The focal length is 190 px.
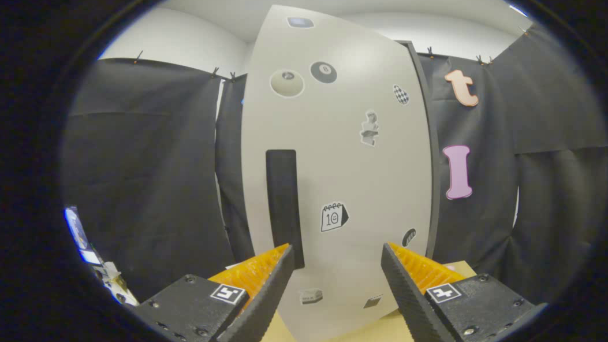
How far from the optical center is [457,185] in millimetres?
737

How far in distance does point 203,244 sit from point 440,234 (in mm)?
1347

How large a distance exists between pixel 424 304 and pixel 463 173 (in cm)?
101.7

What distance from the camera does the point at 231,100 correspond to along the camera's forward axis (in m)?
1.170

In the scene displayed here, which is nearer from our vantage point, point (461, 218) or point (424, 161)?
point (424, 161)

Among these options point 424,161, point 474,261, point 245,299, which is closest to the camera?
point 245,299

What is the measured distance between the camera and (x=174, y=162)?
2.914 ft

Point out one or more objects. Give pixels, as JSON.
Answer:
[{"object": "tall grey sticker-covered cabinet door", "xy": [339, 194]}, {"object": "shoe cabinet door", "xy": [339, 166]}]

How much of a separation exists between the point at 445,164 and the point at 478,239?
0.578 metres

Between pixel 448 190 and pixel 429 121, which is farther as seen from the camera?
pixel 448 190

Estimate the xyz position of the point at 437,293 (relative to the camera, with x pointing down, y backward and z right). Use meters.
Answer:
(0.067, -0.053, 0.060)

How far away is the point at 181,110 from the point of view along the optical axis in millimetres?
924

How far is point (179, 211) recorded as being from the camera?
2.846ft

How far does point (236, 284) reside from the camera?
86mm

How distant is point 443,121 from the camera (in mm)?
767

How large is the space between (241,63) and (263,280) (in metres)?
2.329

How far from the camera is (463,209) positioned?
71.7 centimetres

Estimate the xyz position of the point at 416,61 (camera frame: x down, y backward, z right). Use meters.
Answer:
(-0.322, -0.333, 0.260)
